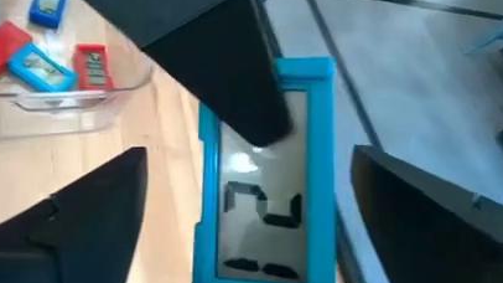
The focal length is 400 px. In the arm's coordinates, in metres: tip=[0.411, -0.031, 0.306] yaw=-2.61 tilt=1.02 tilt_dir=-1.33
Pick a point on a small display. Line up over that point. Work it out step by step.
Small display: pixel (258, 210)
Spot straight below the gripper: (255, 164)
Gap right in the picture ≈ 0.000 m
Gap up in the picture ≈ -0.013 m
Picture right, in the arm's axes = (cos(yaw), sin(yaw)) = (cos(-2.61), sin(-2.61)) = (-0.862, -0.507)
Picture up, in the arm's axes = (-sin(yaw), cos(yaw)) = (0.507, -0.862)
Move = gap right × picture right + gap up × picture up = 0.000 × (-0.862, -0.507) + (-0.013) × (0.507, -0.862) = (-0.007, 0.011) m
Target = tip + move = (0.411, -0.031) + (-0.007, 0.011) = (0.404, -0.020) m
Distance to move = √((-0.007)² + 0.011²) = 0.013 m
Lined up before the move (within 0.02 m)? 0.013 < 0.02, so yes
